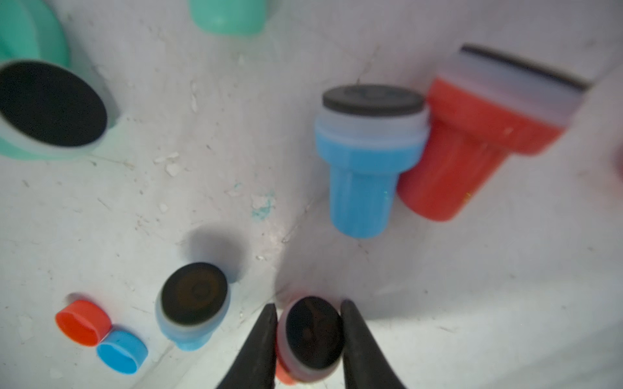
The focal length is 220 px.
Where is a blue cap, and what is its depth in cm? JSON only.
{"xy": [122, 350], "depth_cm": 12.5}
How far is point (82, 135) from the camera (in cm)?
6.7
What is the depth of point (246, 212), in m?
0.086
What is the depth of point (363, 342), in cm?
7.0
